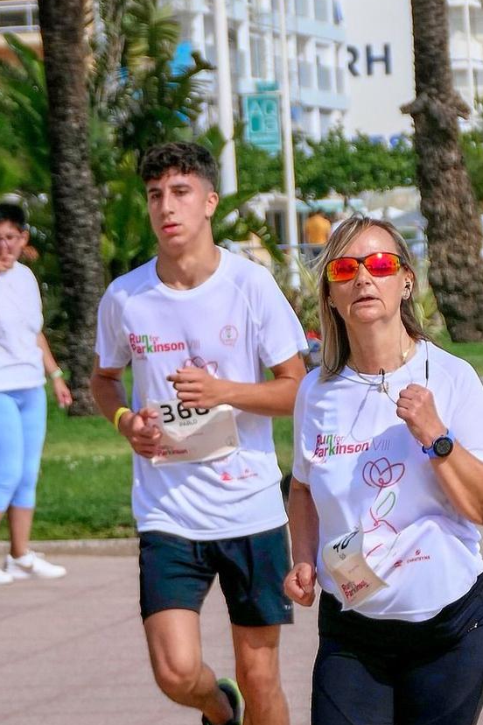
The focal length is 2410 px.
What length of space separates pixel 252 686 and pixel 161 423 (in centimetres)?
74

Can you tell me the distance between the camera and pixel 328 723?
497 centimetres

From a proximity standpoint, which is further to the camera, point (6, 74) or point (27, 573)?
point (6, 74)

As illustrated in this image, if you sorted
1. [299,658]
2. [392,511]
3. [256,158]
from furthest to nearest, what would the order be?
[256,158]
[299,658]
[392,511]

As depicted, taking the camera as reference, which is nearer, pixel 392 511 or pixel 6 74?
pixel 392 511

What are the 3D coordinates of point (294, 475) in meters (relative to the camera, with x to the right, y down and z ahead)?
(0.11, 0.24, 5.18)

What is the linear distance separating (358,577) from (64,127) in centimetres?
1441

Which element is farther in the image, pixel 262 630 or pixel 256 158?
pixel 256 158

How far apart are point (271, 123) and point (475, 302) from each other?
2194 cm

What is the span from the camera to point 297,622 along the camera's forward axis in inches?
414

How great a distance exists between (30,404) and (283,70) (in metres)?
67.9

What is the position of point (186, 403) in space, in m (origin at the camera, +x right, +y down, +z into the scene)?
(-0.14, 0.11, 6.25)

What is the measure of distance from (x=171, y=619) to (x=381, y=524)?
1.53m

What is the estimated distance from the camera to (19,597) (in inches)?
455

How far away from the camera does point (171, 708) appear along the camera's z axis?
864 cm

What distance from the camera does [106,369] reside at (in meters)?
6.69

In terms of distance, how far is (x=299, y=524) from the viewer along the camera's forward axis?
518cm

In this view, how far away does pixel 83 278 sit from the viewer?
63.0ft

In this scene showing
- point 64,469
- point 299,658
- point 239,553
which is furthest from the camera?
point 64,469

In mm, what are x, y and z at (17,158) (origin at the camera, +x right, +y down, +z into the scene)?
(-2368, -2155, 25433)

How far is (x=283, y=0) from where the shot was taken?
75.0 meters

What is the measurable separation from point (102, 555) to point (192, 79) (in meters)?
12.4

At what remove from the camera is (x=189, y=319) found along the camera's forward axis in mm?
6446
